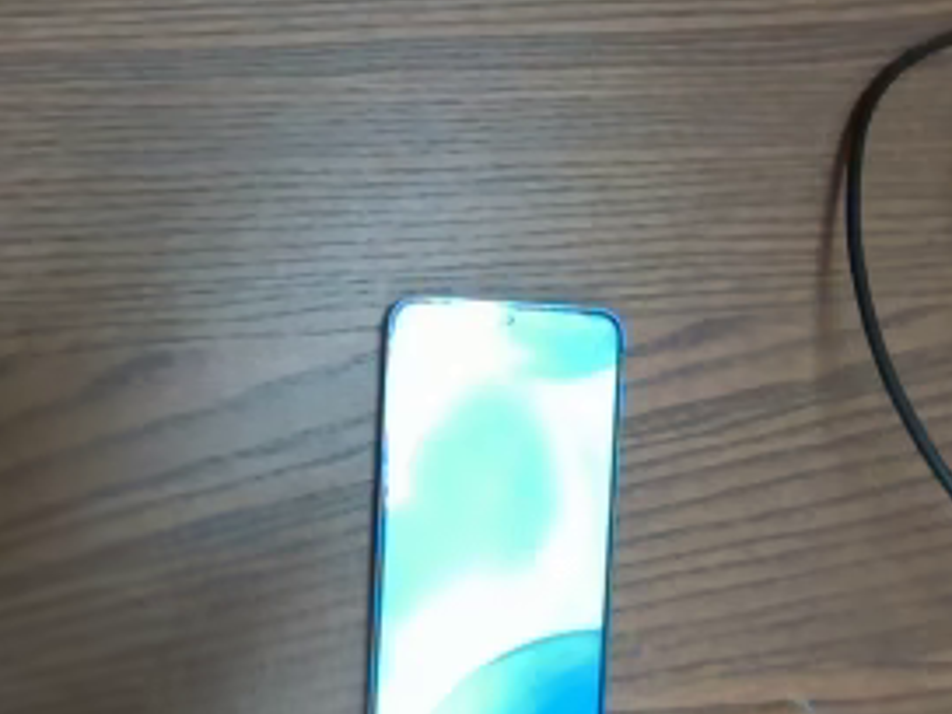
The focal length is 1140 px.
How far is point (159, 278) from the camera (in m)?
0.345
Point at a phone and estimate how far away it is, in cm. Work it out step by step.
Location: (502, 386)
Edge pixels: (374, 550), (612, 561)
Apparent size = sqrt((612 - 374)^2 + (561 - 550)^2) = 238 px
Actual size ≈ 7.6 cm
Depth = focal length * actual size / apparent size = 1140 * 7.6 / 238 = 36.4 cm
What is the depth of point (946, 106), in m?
0.383
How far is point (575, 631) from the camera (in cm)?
36.0
